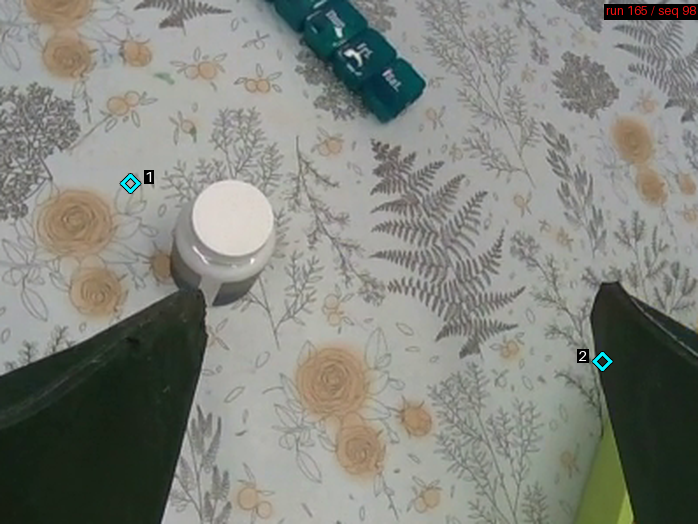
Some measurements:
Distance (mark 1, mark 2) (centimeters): 33
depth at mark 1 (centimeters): 41
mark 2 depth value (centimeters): 14
